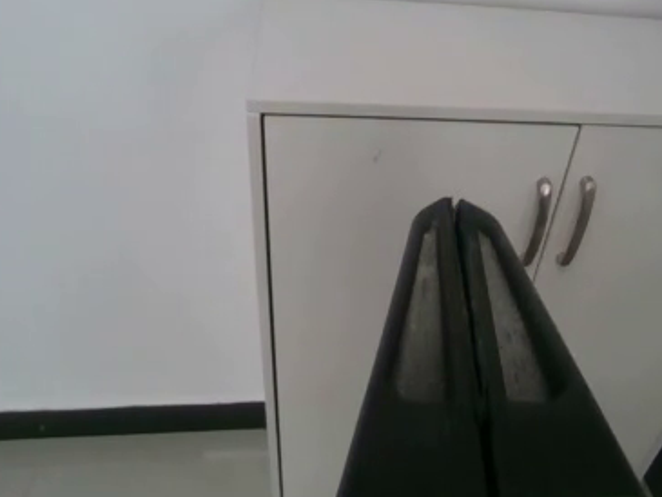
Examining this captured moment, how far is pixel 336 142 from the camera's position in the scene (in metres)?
0.409

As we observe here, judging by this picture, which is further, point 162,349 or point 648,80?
point 162,349

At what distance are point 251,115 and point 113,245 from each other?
47.5 cm

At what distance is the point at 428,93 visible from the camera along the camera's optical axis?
1.368 feet

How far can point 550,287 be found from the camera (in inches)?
20.47

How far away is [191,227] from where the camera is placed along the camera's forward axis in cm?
78.6

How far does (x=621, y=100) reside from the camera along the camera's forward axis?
0.429 metres

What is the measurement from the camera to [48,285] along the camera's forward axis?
837 millimetres

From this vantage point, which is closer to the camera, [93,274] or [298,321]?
[298,321]

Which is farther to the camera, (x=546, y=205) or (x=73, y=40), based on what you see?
(x=73, y=40)

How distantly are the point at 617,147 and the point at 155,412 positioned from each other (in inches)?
32.51

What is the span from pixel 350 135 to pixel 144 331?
59.8 cm

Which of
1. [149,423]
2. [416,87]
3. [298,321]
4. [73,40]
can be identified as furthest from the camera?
[149,423]

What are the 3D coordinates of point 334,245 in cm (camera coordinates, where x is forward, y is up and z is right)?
(46.5, 0.2, 0.4)

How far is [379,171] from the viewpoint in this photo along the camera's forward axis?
42.8cm

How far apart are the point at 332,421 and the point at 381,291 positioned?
0.189 meters

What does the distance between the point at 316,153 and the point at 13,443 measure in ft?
2.834

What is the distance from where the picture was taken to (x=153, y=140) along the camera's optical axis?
711 millimetres

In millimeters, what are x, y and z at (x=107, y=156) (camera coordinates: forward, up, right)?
(722, 106, -255)

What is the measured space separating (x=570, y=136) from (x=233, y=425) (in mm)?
788

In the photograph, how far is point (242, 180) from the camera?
0.746m

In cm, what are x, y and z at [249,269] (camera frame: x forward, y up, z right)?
(83.0, -2.8, -10.9)

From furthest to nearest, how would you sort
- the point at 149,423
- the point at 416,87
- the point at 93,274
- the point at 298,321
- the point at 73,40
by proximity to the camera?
1. the point at 149,423
2. the point at 93,274
3. the point at 73,40
4. the point at 298,321
5. the point at 416,87
